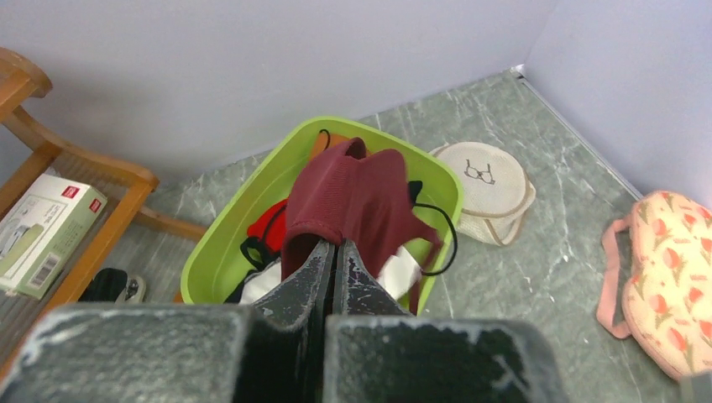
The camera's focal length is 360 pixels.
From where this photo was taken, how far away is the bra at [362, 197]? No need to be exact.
The image puts the bra at [362, 197] at a depth of 166 mm.

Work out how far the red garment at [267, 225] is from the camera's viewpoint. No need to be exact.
The red garment at [267, 225] appears at a camera distance of 507 mm.

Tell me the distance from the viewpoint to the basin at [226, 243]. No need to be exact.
In this image, the depth of the basin at [226, 243] is roughly 493 mm.

